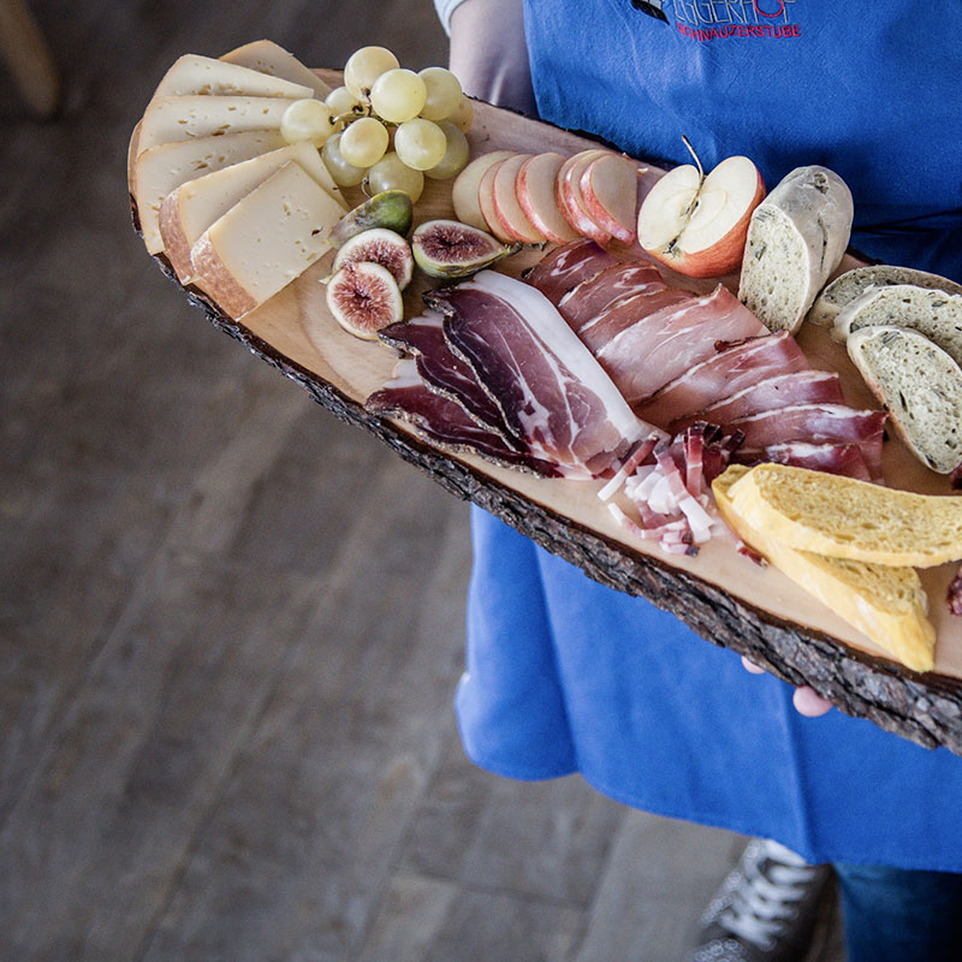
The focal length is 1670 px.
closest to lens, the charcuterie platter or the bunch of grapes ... The charcuterie platter
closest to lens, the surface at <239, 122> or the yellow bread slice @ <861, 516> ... The yellow bread slice @ <861, 516>
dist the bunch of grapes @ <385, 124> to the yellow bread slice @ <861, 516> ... 40 cm
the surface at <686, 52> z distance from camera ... 94 cm
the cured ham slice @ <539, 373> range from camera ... 91 cm
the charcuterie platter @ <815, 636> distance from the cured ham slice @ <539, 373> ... 21 cm
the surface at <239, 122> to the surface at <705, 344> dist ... 33 cm
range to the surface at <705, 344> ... 91 cm
